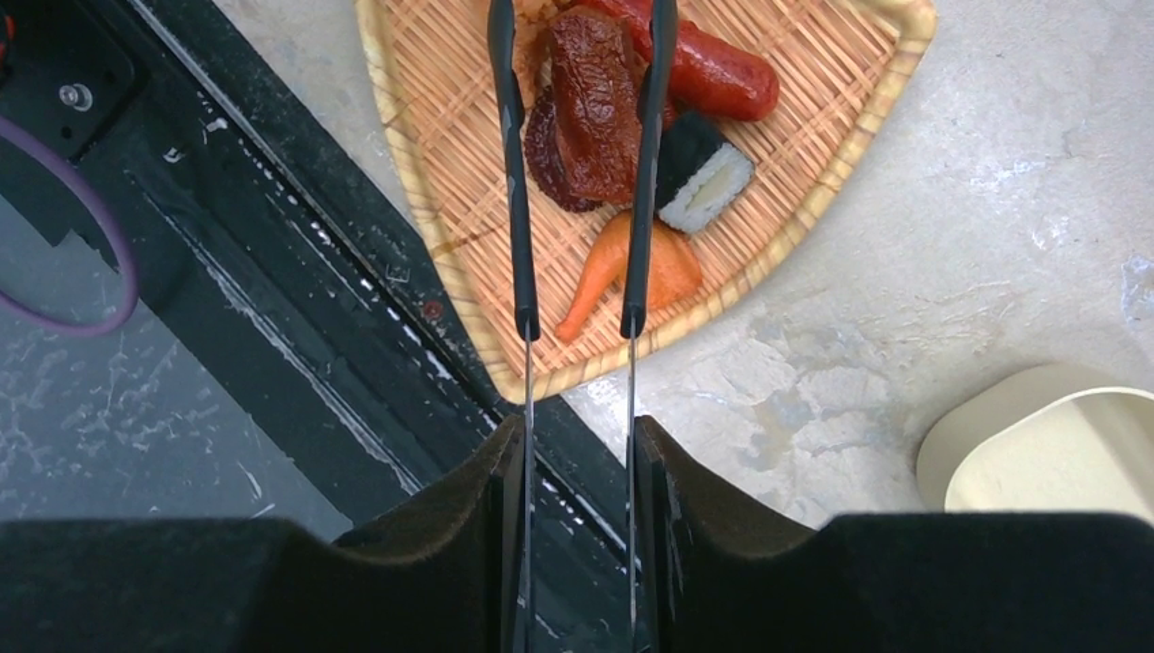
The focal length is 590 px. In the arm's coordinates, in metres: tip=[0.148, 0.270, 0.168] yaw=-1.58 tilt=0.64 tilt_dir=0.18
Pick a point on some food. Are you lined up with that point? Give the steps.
Food: at (675, 268)
Spot straight below the gripper: (621, 340)
Offset right in the picture ≈ 0.024 m
Offset up in the picture ≈ 0.034 m
Picture right, in the arm's axes = (cos(yaw), sin(yaw)) = (cos(-1.58), sin(-1.58)) = (-0.009, -1.000)
Picture up, in the arm's axes = (-sin(yaw), cos(yaw)) = (1.000, -0.009)
Move = offset right × picture right + offset up × picture up = 0.024 × (-0.009, -1.000) + 0.034 × (1.000, -0.009) = (0.034, -0.024) m
Goal = tip + move = (0.148, 0.270) + (0.034, -0.024) = (0.182, 0.246) m
Distance to move = √(0.034² + (-0.024)²) = 0.042 m
Lined up (within 0.02 m)? 0.042 ≥ 0.02, so no
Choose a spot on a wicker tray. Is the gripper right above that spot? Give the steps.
Wicker tray: at (843, 48)
Spot straight below the gripper: (621, 340)
Offset right in the picture ≈ 0.087 m
Offset up in the picture ≈ 0.123 m
Picture right, in the arm's axes = (cos(yaw), sin(yaw)) = (cos(-1.58), sin(-1.58)) = (-0.009, -1.000)
Picture up, in the arm's axes = (-sin(yaw), cos(yaw)) = (1.000, -0.009)
Move = offset right × picture right + offset up × picture up = 0.087 × (-0.009, -1.000) + 0.123 × (1.000, -0.009) = (0.122, -0.088) m
Goal = tip + move = (0.148, 0.270) + (0.122, -0.088) = (0.270, 0.182) m
Distance to move = √(0.122² + (-0.088)²) = 0.150 m
Lined up (within 0.02 m)? 0.150 ≥ 0.02, so no
